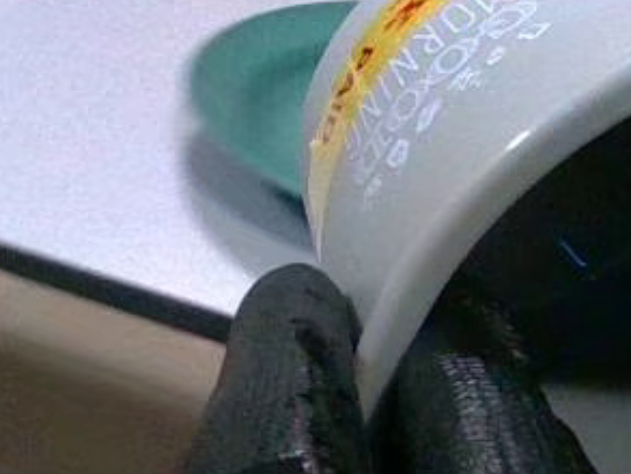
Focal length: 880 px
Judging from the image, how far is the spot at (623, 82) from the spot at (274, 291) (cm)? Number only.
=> 3.4
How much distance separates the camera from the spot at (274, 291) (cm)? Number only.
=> 7.9
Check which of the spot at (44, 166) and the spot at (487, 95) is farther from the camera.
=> spot at (44, 166)
